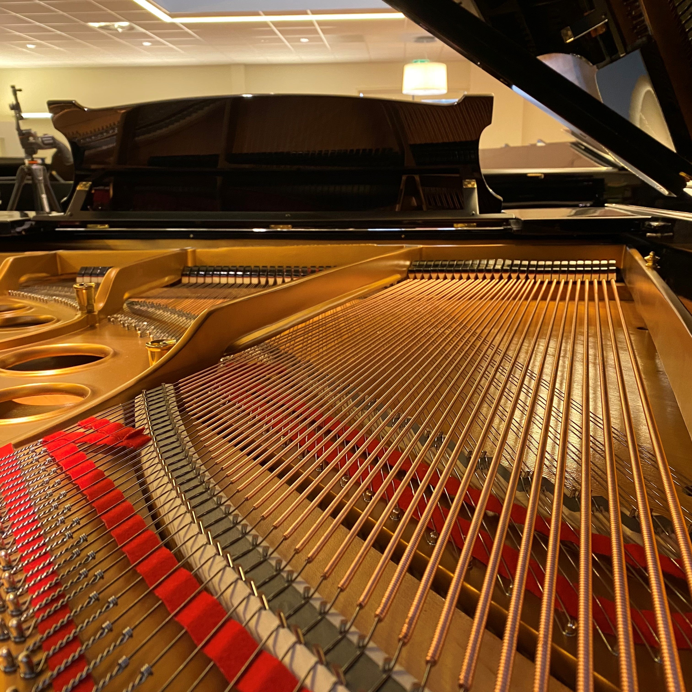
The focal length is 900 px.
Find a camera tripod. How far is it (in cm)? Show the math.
Position in the image: (36, 185)
Opposite edges: (24, 163), (46, 213)
Apparent span = sqrt((46 - 24)^2 + (213 - 163)^2) = 55 px
Physical span: about 22.0 cm
Depth = focal length * physical span / apparent span = 900 * 22.0 / 55 = 360.0 cm
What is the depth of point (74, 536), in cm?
158.3
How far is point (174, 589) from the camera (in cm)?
149.8
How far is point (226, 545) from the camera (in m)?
1.551
